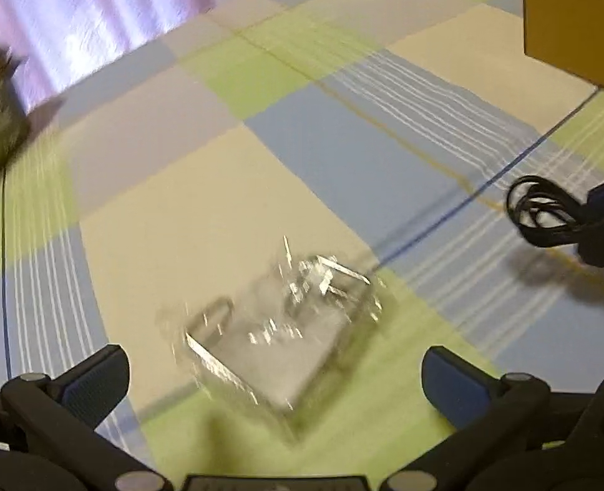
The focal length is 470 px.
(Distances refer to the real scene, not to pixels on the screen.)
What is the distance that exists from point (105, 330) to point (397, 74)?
28.0 cm

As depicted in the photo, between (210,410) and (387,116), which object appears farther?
(387,116)

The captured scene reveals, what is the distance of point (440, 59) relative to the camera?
13.73 inches

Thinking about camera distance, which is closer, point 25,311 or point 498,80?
point 25,311

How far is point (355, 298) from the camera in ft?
0.733

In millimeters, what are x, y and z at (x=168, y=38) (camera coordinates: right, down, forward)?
(-160, -252, 511)

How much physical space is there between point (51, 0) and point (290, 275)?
4.218 feet

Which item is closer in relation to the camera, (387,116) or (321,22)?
(387,116)

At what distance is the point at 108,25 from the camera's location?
1193 mm

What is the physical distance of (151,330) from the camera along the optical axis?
235mm

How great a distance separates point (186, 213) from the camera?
11.41 inches

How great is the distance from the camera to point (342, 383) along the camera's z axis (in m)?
0.196

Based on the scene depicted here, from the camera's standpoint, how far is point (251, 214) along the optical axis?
0.277 meters

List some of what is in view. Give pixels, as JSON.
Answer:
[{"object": "clear plastic packet", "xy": [280, 331]}]

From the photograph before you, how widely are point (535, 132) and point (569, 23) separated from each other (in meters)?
0.100

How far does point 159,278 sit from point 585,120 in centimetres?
29.5

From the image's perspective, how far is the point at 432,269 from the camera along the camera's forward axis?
223 mm

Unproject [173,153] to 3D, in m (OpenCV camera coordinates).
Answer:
(-0.098, -0.070, 0.340)
